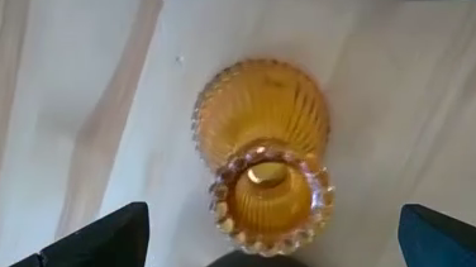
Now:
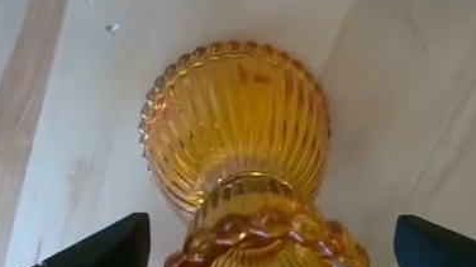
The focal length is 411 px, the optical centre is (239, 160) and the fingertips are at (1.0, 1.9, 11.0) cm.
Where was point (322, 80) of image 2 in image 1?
[326, 93]
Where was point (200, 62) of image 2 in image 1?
[238, 72]
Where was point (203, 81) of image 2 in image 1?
[239, 84]
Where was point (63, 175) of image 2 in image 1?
[140, 161]
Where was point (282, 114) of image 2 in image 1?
[292, 109]
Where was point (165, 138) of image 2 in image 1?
[211, 129]
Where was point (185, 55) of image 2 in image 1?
[228, 68]
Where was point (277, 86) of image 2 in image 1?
[290, 90]
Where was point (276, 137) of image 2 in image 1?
[287, 125]
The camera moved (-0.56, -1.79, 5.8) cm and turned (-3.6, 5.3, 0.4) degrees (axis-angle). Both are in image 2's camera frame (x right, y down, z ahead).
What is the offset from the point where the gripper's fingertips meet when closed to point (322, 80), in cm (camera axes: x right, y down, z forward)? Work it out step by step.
Same point in image 1: (326, 93)
Lens distortion: small
Without the rotation = (326, 93) rotated by (3.6, -5.3, -0.4) degrees = (287, 67)
Disparity in x = 287 - 322 = -35 px
Pixels from centre = 287 - 239 = 48 px
Depth = (focal length * move right - pixels from centre * move ahead) / disparity = (411 * (-0.56) - 48 * 5.8) / (-35) = (-230.16 - 278.4) / (-35) = -508.56 / (-35) = 14.5 cm
Right of the camera = (x - centre x) * depth / focal length = (322 - 239) * 14.5 / 411 = 2.9 cm
Down from the camera = (y - centre y) * depth / focal length = (80 - 160) * 14.5 / 411 = -2.8 cm
From the fingertips = (right, down, depth) - fingertips = (2.9, -2.8, 14.5) - (1.0, 1.9, 11.0) = (1.9, -4.7, 3.5) cm
Between the fingers? no
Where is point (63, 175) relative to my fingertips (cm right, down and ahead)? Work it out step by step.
Same point in image 1: (140, 161)
Lens distortion: small
Without the rotation = (140, 161) rotated by (3.6, -5.3, -0.4) degrees = (98, 136)
Disparity in y = 136 - 175 = -39 px
Pixels from centre = 136 - 160 = -24 px
Depth = (focal length * move down - pixels from centre * move ahead) / disparity = (411 * (-1.79) - (-24) * 5.8) / (-39) = (-735.69 - (-139.2)) / (-39) = -596.49 / (-39) = 15.3 cm
Right of the camera = (x - centre x) * depth / focal length = (63 - 239) * 15.3 / 411 = -6.6 cm
Down from the camera = (y - centre y) * depth / focal length = (175 - 160) * 15.3 / 411 = 0.6 cm
From the fingertips = (right, down, depth) - fingertips = (-6.6, 0.6, 15.3) - (1.0, 1.9, 11.0) = (-7.6, -1.3, 4.3) cm
Between the fingers? no
